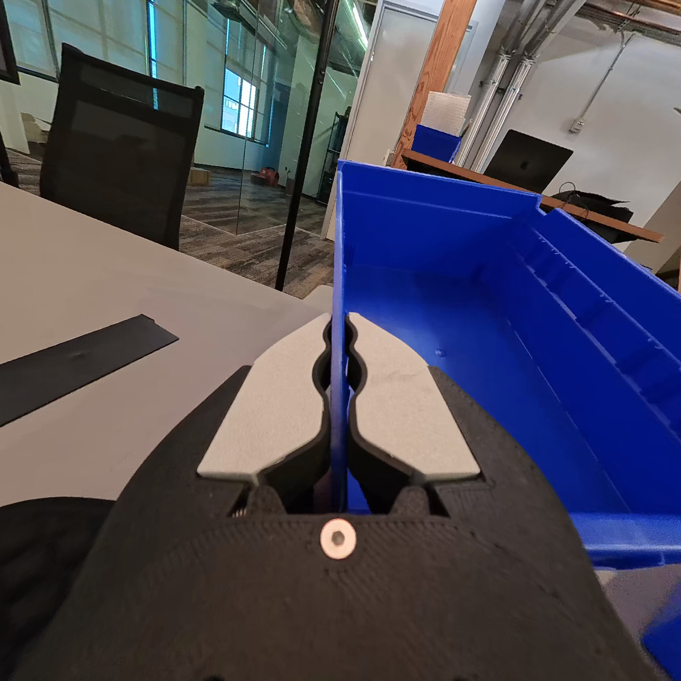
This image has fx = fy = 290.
Prompt: What depth does the camera see the spot at (90, 473) at, in centimeters?
Response: Approximately 22 cm

Prompt: What's the depth to the spot at (247, 236), in centimeters?
Response: Approximately 311 cm

Prompt: Depth check: is the spot at (76, 187) in front of the spot at (228, 29) from the camera's point of view?
Response: Yes

Prompt: In this picture, how far from the camera is the spot at (127, 182), in centimeters?
Response: Approximately 79 cm

Prompt: Say how much deeper the spot at (333, 120) sits than the spot at (633, 22). Measure in centimeters.
Response: Approximately 173 cm

